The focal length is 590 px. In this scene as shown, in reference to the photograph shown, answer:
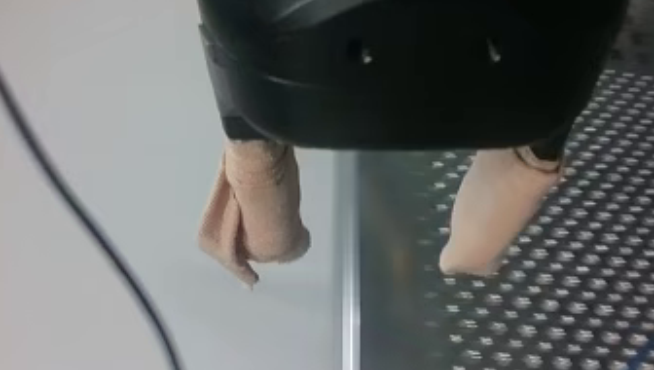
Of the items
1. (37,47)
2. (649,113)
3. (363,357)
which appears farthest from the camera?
(649,113)

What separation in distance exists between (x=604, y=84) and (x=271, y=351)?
15.92 inches

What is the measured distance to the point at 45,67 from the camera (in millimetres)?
443

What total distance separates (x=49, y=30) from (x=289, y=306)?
0.956 feet

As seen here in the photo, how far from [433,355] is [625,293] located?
0.518ft

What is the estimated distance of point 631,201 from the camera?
0.465 m

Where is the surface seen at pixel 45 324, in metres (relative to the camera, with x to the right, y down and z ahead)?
(-0.155, 0.077, 0.331)

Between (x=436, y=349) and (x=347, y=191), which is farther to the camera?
(x=347, y=191)

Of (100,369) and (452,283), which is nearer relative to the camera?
(100,369)

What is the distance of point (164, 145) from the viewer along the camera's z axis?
0.418 metres

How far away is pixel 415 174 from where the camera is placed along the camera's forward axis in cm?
44.1

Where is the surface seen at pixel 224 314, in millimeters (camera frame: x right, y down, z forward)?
(-60, 77, 350)

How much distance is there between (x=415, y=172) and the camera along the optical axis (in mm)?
442

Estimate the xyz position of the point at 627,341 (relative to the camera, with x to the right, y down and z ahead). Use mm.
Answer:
(199, 104, 384)

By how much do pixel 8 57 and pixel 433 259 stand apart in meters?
0.339

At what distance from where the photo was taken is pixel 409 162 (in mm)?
447

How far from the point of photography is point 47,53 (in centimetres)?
45.2

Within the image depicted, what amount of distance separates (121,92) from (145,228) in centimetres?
12.1

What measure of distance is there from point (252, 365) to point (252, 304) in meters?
0.038

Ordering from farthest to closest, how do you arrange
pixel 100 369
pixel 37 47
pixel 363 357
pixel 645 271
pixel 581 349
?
pixel 37 47
pixel 645 271
pixel 581 349
pixel 363 357
pixel 100 369

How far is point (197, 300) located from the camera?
1.156 ft

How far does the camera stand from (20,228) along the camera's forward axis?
0.362m

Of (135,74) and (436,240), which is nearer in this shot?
(436,240)
